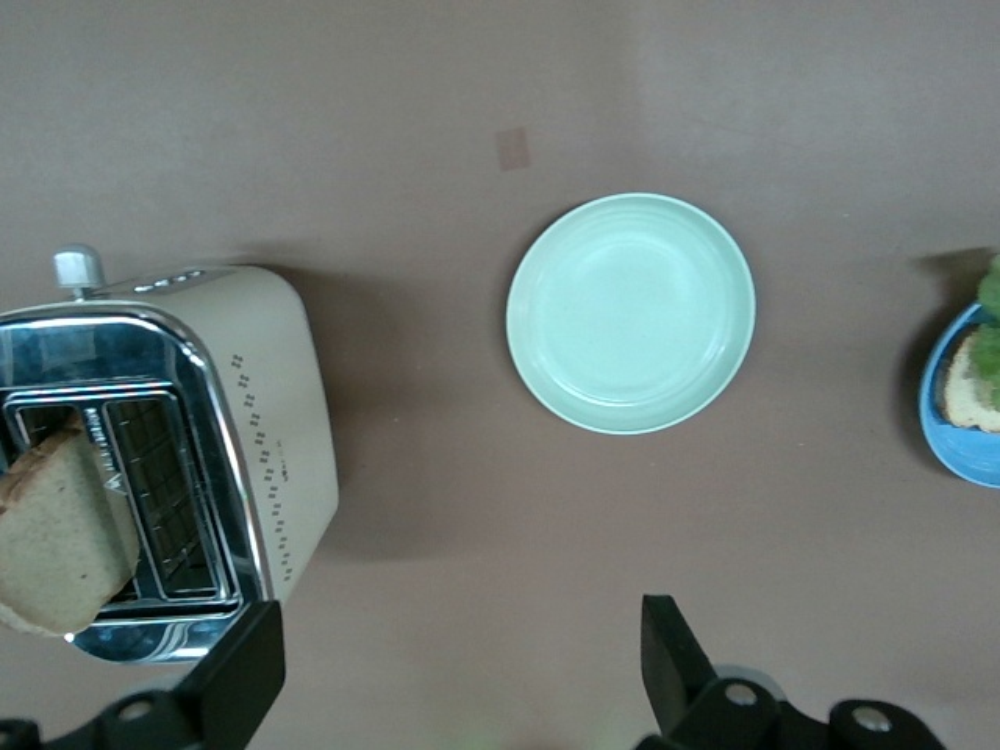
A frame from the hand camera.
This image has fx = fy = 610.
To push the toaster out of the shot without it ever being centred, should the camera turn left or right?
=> Right.
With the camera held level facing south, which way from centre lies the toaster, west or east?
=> East.
